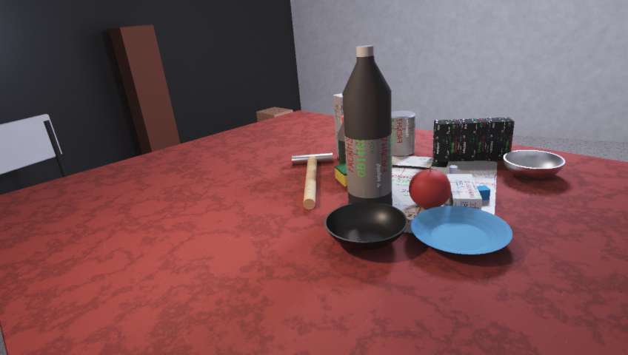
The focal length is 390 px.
Q: distance camera the box @ [472, 139]
Answer in a sentence.
A: Measured from the camera, the box @ [472, 139] is 0.944 meters away.
Q: Estimate, in the real 3D scene, the distance from the bowl @ [533, 162] to the box @ [472, 139]. Answer in a sentence.
A: The bowl @ [533, 162] and the box @ [472, 139] sit about 0.142 meters from each other.
Q: I'm trying to figure out if pixel [109, 169] or the hammer @ [311, 174] is closer to the camera. Which? Answer in a sentence.
A: Between the hammer @ [311, 174] and pixel [109, 169], the nearer to the camera turns out to be the hammer @ [311, 174].
Q: Which of pixel [331, 324] or the bowl @ [533, 162] is the shorter distance from the camera? Answer in a sentence.
A: Between the bowl @ [533, 162] and pixel [331, 324], the nearer to the camera turns out to be pixel [331, 324].
Q: Which is farther away in this picture, pixel [375, 192] or pixel [449, 120]? Answer in a sentence.
A: In terms of distance to the camera, between pixel [375, 192] and pixel [449, 120] the larger belongs to pixel [449, 120].
Q: At what distance from the camera does pixel [406, 143] appear? Answer in a sentence.
A: Looking through the camera, pixel [406, 143] is about 1.019 meters away.
